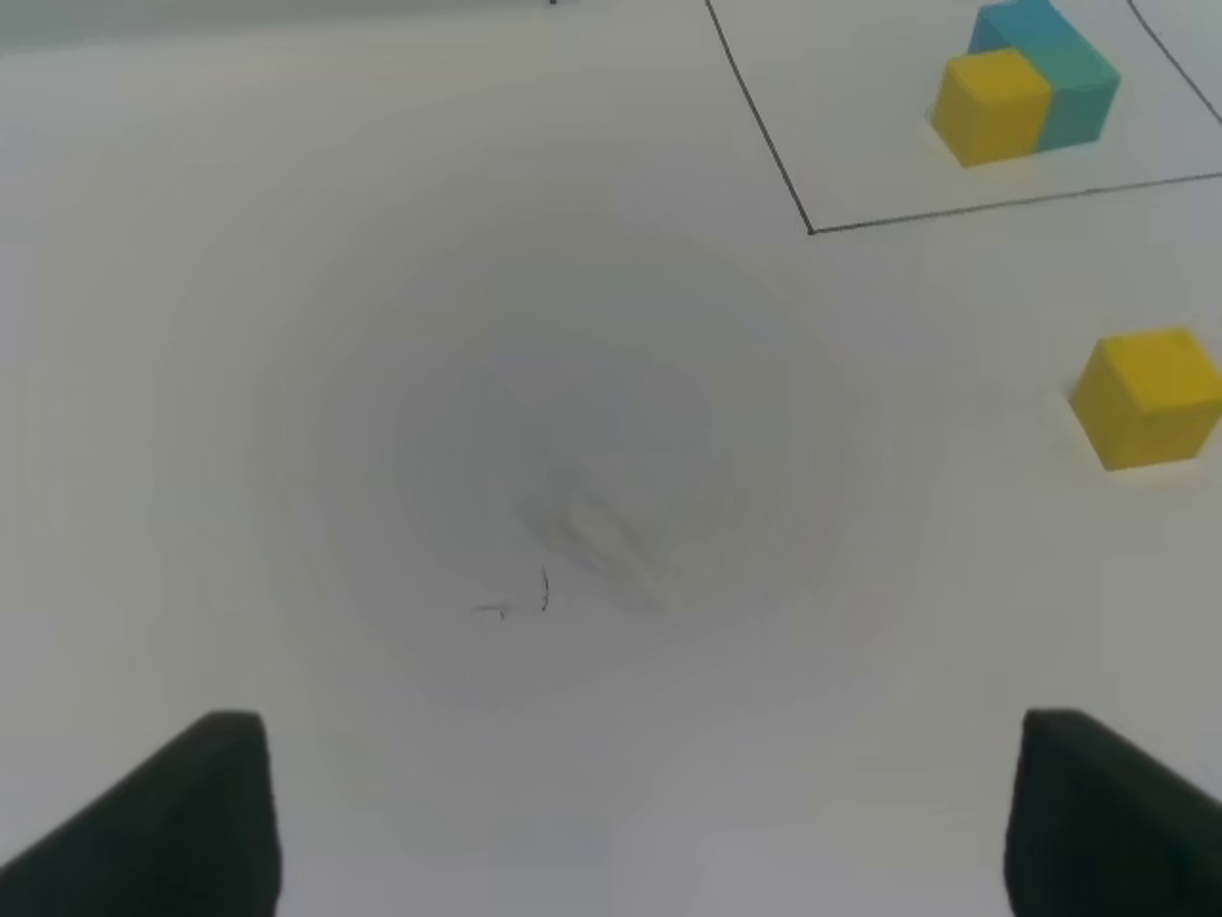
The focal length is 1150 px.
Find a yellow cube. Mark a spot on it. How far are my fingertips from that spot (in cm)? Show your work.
Where the fingertips would meet: pixel (653, 748), depth ≈ 12.4 cm
Yellow cube: pixel (1148, 398), depth ≈ 45.3 cm
Ahead = object depth − fingertip depth = 45.3 − 12.4 = 32.9 cm
Right of the fingertips ≈ 20.1 cm
Down from the fingertips ≈ -5.6 cm
Total distance = √(ahead² + right² + down²) = √(32.9² + 20.1² + (-5.6)²) = 39.0 cm
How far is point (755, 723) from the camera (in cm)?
40.7
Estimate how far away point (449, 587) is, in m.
0.44
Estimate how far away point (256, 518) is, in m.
0.46
